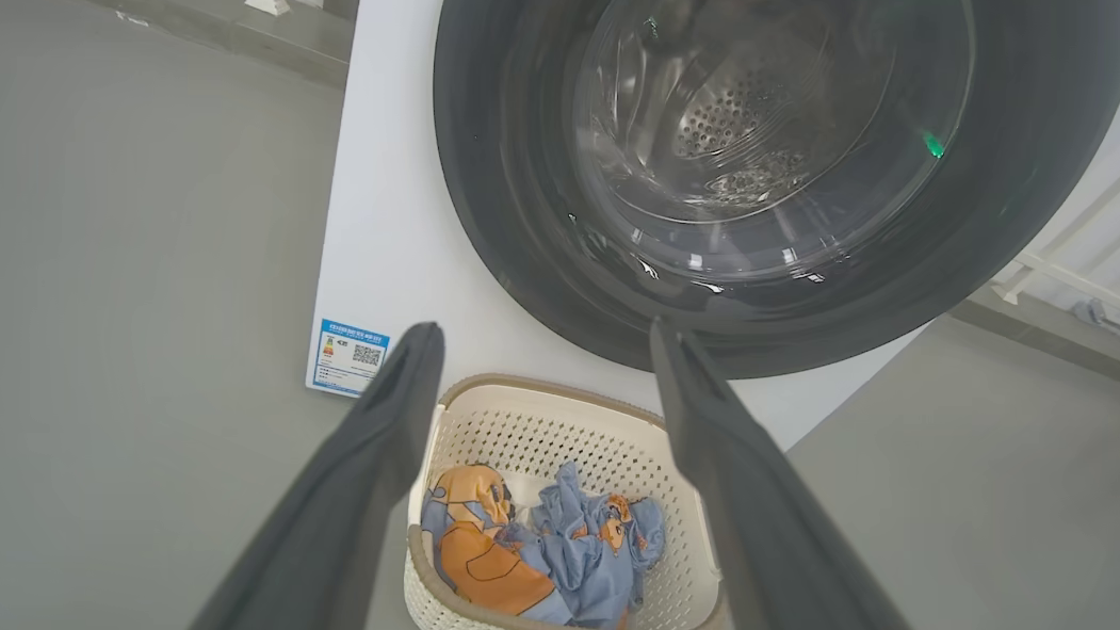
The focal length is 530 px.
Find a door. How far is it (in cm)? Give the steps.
Position in the image: (500, 189)
Endpoints: (434, 124), (1112, 124)
Apparent size = 1112 - 434 = 678 px
Actual size ≈ 46.2 cm
Depth = focal length * actual size / apparent size = 530 * 46.2 / 678 = 36.1 cm
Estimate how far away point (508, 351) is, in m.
0.532
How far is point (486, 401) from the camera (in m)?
0.534
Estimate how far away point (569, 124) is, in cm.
39.5
